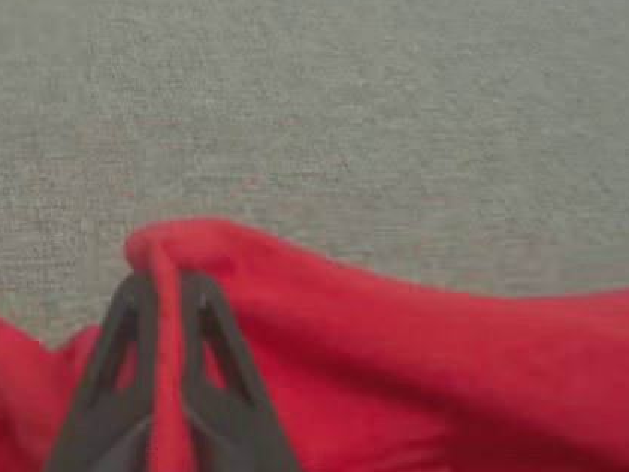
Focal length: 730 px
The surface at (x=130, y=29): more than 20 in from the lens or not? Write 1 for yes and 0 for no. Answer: 0
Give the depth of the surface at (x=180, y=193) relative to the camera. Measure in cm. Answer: Somewhere near 18.3 cm.
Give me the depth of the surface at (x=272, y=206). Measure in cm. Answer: Depth: 19.1 cm.
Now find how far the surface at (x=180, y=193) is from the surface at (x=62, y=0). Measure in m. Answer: Just about 0.087 m.
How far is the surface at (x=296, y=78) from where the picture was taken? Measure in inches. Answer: About 9.1 in from the camera.
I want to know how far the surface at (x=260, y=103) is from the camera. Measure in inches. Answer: 8.5 in or so.
